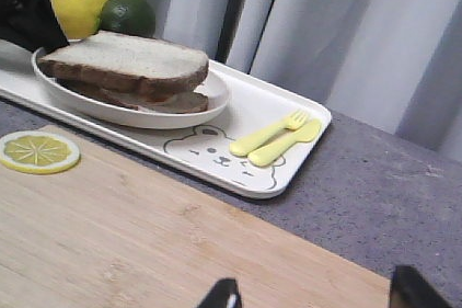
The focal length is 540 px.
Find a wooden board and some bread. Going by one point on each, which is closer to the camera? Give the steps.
Wooden board: pixel (90, 259), depth ≈ 34.4 cm
Bread: pixel (149, 68), depth ≈ 52.6 cm
Comparison: 34.4 < 52.6
Answer: wooden board
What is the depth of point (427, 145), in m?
0.773
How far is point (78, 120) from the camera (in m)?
0.490
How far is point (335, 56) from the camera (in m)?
0.770
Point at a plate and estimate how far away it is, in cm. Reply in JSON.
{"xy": [215, 89], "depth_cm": 62.3}
